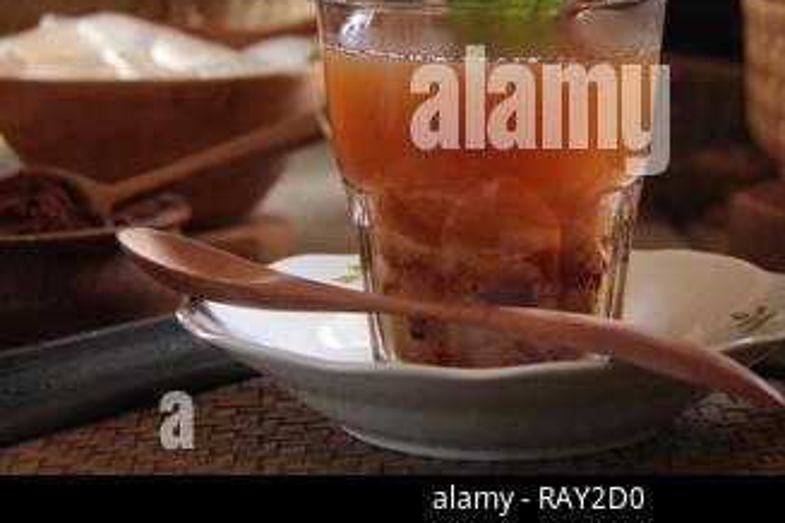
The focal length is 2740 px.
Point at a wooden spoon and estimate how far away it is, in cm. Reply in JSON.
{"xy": [517, 320], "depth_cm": 67.1}
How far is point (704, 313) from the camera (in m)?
0.748
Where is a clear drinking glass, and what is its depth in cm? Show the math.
Location: (490, 161)
Edge pixels: (481, 8), (500, 363)
Size in pixels = √((500 − 481)² + (363 − 8)²) = 356 px
Physical size ≈ 9.1 cm
Distance from the camera = focal length × physical size ÷ size in pixels = 2740 × 9.1 ÷ 356 = 70.0 cm
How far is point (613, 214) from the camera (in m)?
0.729
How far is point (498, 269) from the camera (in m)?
0.703
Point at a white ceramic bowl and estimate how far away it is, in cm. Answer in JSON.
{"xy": [510, 392], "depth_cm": 65.8}
